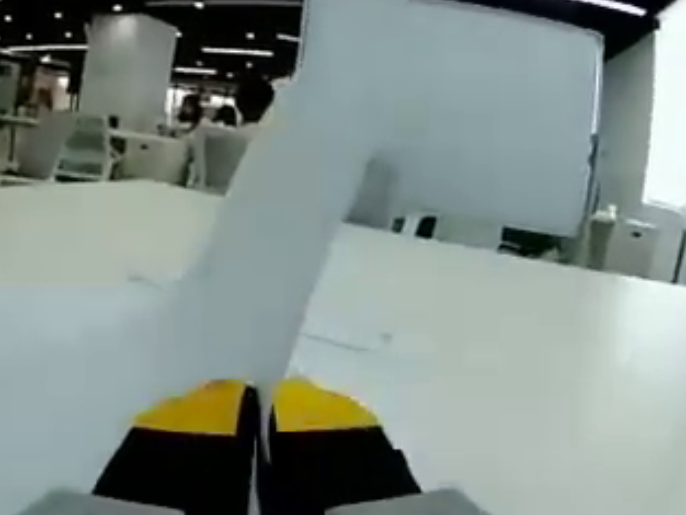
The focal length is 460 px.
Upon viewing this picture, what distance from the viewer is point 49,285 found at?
0.352 meters

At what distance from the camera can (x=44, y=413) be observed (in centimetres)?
19.9

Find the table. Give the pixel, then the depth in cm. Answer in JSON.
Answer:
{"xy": [584, 388], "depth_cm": 35.3}

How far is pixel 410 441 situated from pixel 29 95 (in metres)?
5.148

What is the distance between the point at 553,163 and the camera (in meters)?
1.204

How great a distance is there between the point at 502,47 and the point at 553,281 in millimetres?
731

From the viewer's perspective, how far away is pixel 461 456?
252 millimetres

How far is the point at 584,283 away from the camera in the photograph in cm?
75.8

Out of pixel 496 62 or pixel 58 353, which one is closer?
pixel 58 353

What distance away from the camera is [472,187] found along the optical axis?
123.5 cm

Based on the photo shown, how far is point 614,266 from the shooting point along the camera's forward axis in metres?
2.791

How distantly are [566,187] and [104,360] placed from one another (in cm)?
126.4

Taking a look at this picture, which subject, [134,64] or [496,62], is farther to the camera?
[134,64]

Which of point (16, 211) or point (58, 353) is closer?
point (58, 353)

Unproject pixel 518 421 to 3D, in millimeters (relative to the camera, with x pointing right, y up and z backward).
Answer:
(126, -118, -296)

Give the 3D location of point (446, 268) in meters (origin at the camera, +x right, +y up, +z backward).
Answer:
(0.167, -0.021, -0.738)

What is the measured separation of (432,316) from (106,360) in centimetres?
33.3

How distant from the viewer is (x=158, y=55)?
13.665 ft

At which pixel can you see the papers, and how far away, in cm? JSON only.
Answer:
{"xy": [25, 388], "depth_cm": 21.1}
